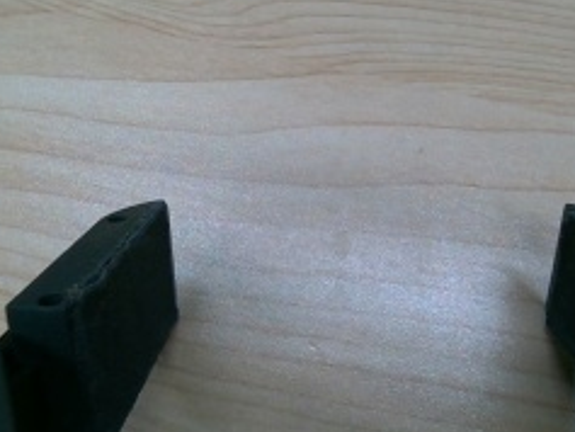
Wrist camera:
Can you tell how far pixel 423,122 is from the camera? About 12.3cm.
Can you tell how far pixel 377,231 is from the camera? About 11.0cm.
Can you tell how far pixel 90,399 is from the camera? About 6.6cm.
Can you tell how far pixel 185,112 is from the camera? About 12.7cm.
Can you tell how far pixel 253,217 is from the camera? About 11.3cm.
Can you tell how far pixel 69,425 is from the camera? About 6.7cm.
